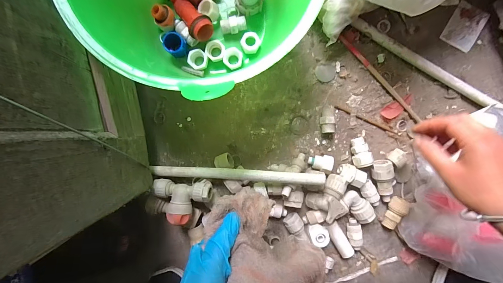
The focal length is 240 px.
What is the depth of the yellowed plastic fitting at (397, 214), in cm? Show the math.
Edge pixels: (403, 198), (388, 228)
Real span ≈ 5.7 cm
Span in pixels = sqrt((403 - 388)^2 + (228 - 198)^2) = 34 px
Distance from the camera = focal length * real span / span in pixels = 240 * 5.7 / 34 = 40.2 cm
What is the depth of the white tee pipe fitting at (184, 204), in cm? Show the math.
Edge pixels: (153, 193), (212, 193)
Real span ≈ 9.0 cm
Span in pixels = 212 - 153 = 59 px
Distance from the camera = focal length * real span / span in pixels = 240 * 9.0 / 59 = 36.6 cm
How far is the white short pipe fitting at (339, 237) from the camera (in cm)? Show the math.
Edge pixels: (330, 224), (350, 257)
Real span ≈ 6.5 cm
Span in pixels = sqrt((350 - 330)^2 + (257 - 224)^2) = 39 px
Distance from the camera = focal length * real span / span in pixels = 240 * 6.5 / 39 = 40.0 cm
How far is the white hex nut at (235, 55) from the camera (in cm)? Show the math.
Edge pixels: (232, 46), (232, 70)
Real span ≈ 3.7 cm
Span in pixels = 70 - 46 = 24 px
Distance from the camera = focal length * real span / span in pixels = 240 * 3.7 / 24 = 37.0 cm
